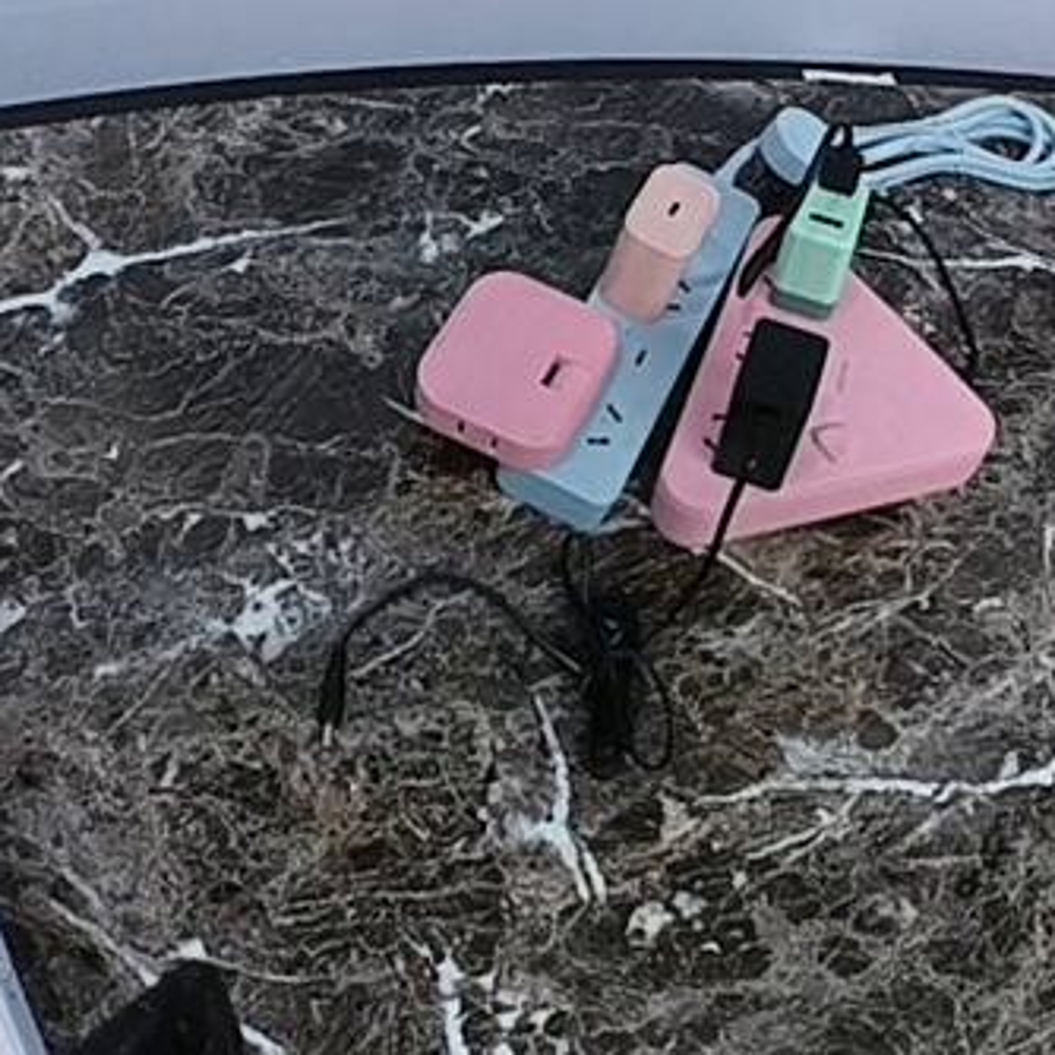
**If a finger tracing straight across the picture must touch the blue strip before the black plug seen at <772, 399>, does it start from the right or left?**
left

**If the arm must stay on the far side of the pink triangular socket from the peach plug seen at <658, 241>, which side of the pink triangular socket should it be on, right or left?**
right

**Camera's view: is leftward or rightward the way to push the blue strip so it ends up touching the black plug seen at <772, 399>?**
rightward

